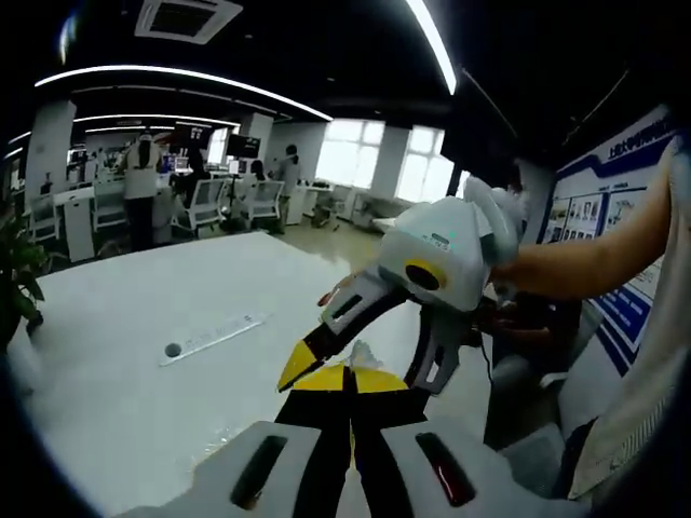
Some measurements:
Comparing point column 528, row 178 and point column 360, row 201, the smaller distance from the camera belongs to point column 528, row 178.
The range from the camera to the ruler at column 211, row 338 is 1.4 feet.
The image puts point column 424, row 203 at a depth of 0.4 feet.
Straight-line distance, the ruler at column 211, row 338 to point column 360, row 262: 9.6 feet.
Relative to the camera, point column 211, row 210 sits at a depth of 7.6 feet.
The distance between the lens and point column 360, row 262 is 10.8 feet.
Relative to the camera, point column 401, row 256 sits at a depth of 0.4 feet.
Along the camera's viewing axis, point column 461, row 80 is 1.8 feet out.
